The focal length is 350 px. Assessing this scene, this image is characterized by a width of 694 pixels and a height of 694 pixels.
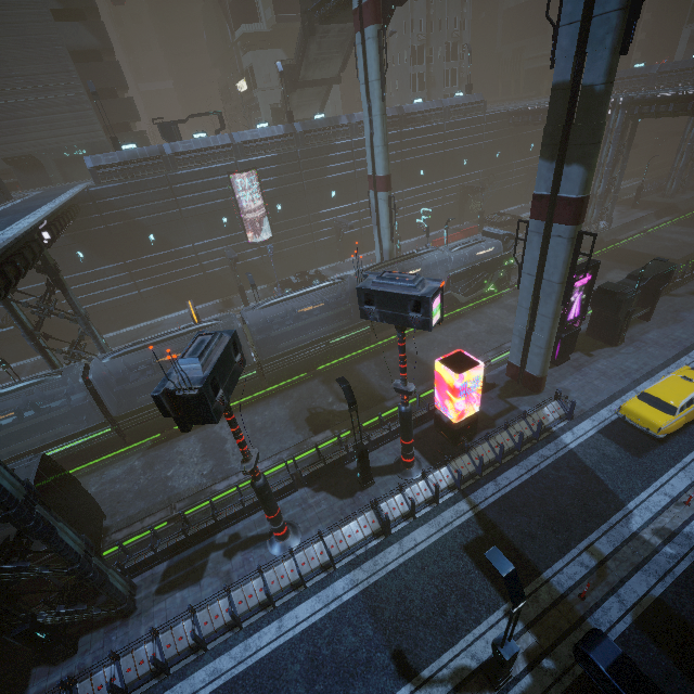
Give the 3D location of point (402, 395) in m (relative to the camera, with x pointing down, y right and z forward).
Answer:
(1.91, 2.21, 13.71)

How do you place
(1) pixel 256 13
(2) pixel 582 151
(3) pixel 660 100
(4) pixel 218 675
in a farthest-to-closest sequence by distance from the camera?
(1) pixel 256 13
(3) pixel 660 100
(2) pixel 582 151
(4) pixel 218 675

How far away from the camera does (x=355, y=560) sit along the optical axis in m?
13.3

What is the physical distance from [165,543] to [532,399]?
18830 mm

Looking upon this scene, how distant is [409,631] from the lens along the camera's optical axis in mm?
11242

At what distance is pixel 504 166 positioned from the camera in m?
45.8

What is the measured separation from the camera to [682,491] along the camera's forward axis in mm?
13766

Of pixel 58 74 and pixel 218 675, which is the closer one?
pixel 218 675

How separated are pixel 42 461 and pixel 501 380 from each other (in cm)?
2214

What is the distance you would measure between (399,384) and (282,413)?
10.8 meters

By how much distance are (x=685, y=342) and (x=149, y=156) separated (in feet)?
134

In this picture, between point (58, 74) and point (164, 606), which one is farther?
point (58, 74)

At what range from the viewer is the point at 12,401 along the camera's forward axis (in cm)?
2542

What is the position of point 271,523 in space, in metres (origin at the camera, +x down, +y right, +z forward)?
(6.75, -2.89, 13.30)

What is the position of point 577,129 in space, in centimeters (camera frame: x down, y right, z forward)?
(-794, 841, 1267)

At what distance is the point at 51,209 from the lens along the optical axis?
17156 millimetres

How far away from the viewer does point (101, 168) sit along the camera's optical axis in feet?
91.2

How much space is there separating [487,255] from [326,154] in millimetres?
19034

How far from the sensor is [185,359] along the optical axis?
855cm

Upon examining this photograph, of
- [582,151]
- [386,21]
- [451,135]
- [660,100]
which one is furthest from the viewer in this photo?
[451,135]

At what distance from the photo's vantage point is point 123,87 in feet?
122

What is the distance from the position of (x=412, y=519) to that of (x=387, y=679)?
5.00m

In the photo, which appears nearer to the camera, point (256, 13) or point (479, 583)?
point (479, 583)
